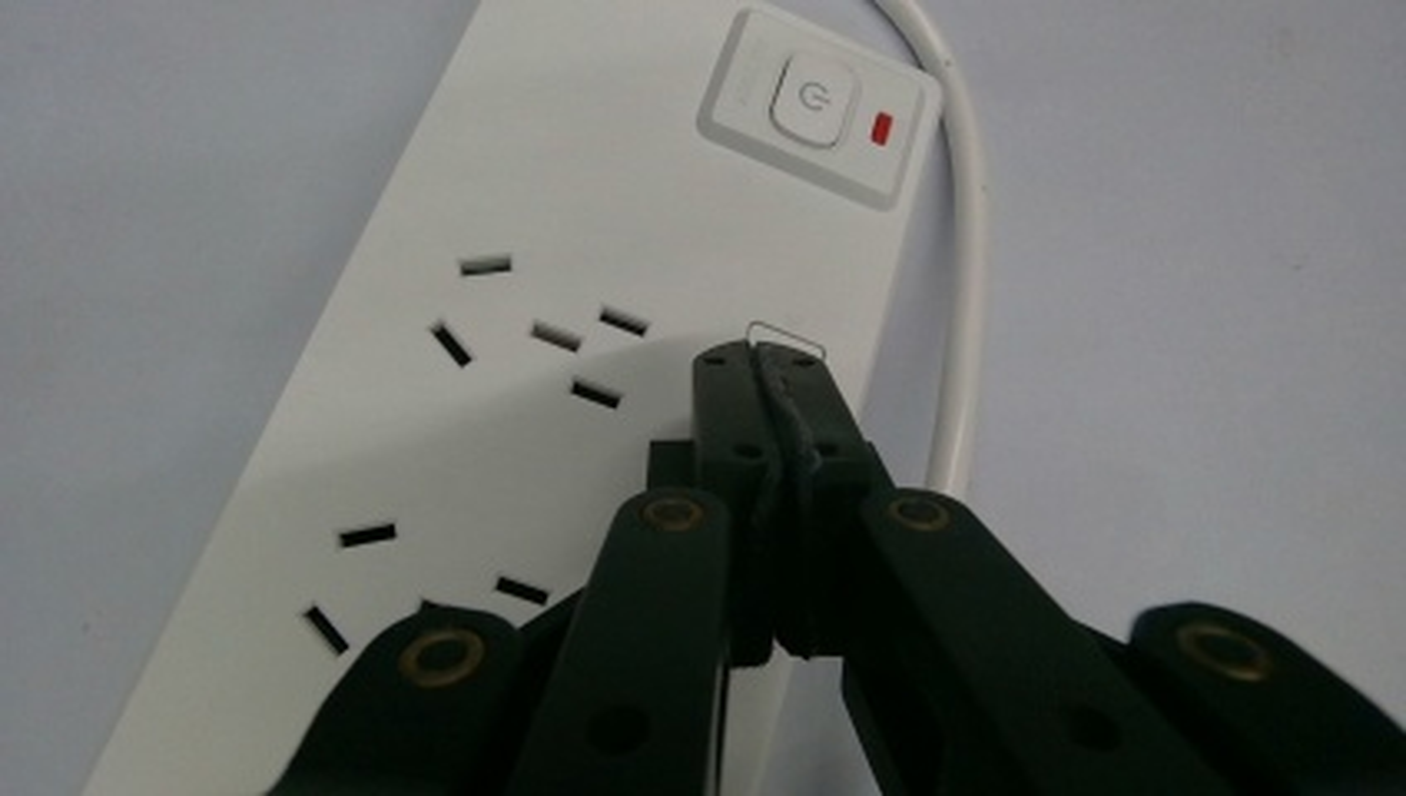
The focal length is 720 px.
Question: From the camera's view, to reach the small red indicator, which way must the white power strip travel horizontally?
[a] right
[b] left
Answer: [a]

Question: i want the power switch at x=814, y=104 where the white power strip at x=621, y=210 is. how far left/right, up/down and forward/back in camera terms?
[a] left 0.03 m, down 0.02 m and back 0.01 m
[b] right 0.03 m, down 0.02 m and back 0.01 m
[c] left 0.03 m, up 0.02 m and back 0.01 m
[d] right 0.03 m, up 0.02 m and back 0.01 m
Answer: [a]

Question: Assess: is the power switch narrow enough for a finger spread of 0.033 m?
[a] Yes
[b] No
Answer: [a]

